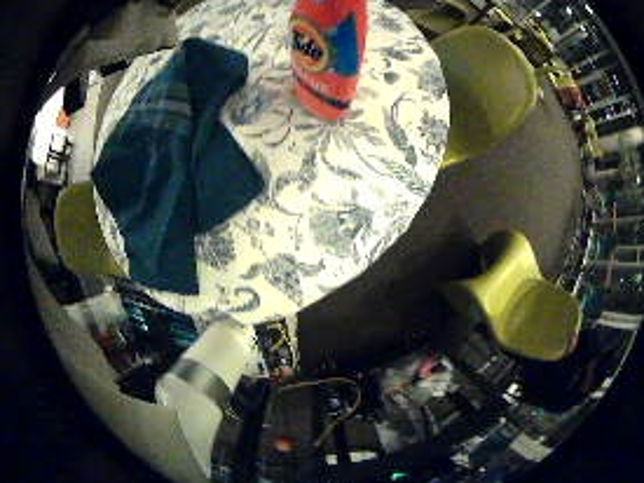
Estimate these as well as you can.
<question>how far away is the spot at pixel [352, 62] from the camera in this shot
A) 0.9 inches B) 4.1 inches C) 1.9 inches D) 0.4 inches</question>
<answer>B) 4.1 inches</answer>
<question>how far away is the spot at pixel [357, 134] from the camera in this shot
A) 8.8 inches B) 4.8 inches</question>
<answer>A) 8.8 inches</answer>
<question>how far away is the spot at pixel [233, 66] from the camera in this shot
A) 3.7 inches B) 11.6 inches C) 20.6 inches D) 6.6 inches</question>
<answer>D) 6.6 inches</answer>
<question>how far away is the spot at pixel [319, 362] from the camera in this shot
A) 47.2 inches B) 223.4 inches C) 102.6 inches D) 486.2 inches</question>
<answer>A) 47.2 inches</answer>
